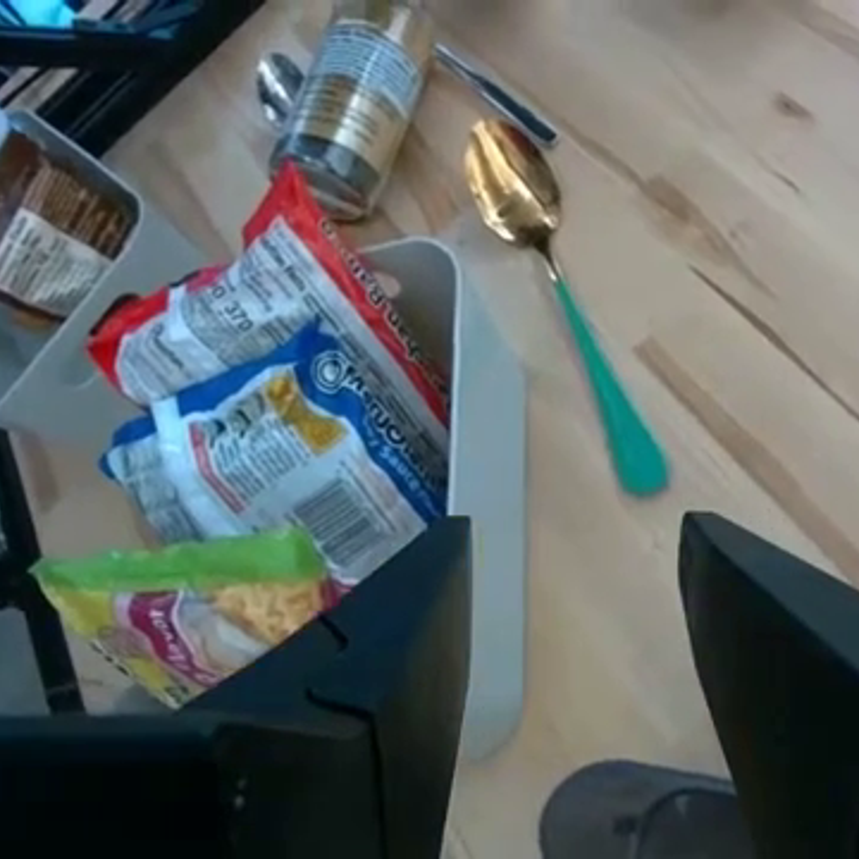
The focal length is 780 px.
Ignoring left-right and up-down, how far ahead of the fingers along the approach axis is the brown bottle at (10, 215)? 27.9 cm
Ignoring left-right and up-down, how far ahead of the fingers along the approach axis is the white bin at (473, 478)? 15.4 cm
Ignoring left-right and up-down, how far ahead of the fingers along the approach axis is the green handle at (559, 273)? 27.2 cm
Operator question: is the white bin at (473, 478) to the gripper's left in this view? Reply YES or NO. YES
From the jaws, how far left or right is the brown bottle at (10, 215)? 25.1 cm to the left
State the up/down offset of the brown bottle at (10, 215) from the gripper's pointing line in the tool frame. 2.0 cm up
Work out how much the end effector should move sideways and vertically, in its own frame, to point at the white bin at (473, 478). 2.7 cm to the left, 5.8 cm down
